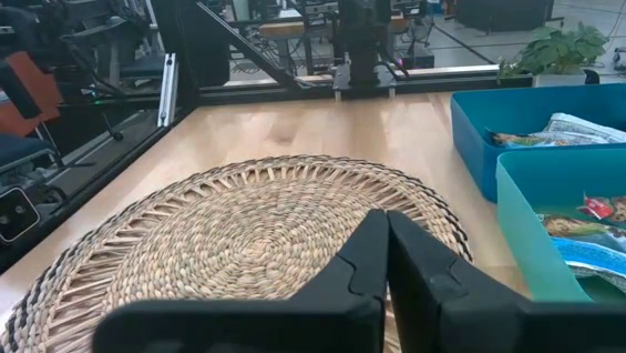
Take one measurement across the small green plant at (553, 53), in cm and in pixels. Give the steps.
Actual size ≈ 7.0 cm
Endpoints: (552, 28), (554, 73)
Apparent size = √((554 - 552)² + (73 - 28)²) = 45 px
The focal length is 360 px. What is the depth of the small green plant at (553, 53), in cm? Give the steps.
Depth = focal length · actual size / apparent size = 360 · 7.0 / 45 = 56.0 cm
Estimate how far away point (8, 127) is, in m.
2.004
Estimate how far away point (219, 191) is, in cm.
40.9
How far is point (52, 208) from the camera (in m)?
0.402
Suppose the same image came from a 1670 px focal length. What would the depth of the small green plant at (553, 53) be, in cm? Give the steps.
Depth = focal length · actual size / apparent size = 1670 · 7.0 / 45 = 259.8 cm
